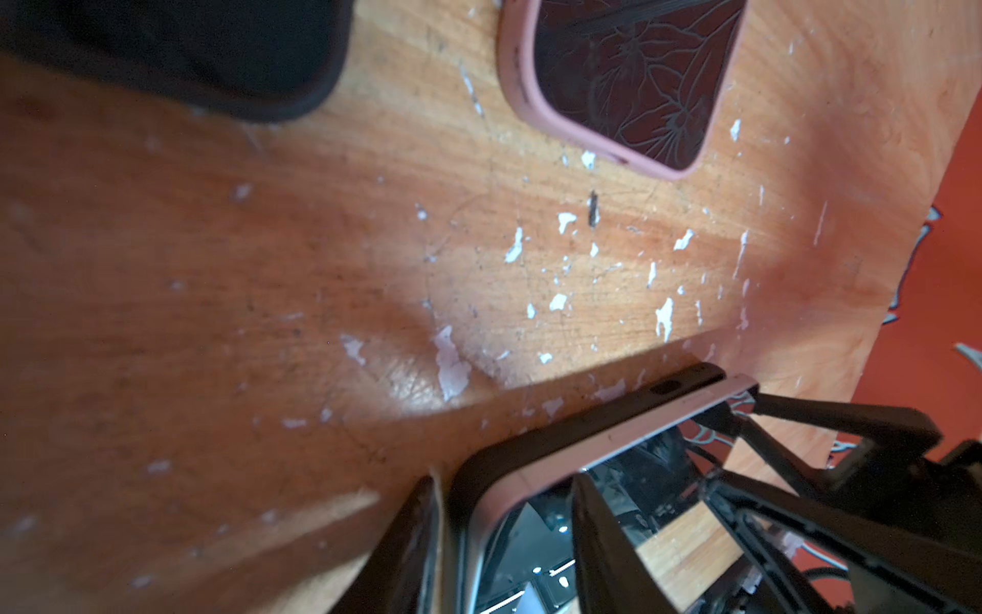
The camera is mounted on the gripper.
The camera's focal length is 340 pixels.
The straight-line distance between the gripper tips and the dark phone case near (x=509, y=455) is 1.0 centimeters.
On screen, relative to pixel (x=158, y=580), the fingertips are higher.
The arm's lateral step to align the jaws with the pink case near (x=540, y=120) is 1.0 centimeters to the right.
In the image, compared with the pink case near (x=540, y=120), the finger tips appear lower.
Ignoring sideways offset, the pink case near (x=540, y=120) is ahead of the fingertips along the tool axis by 2.4 centimeters.
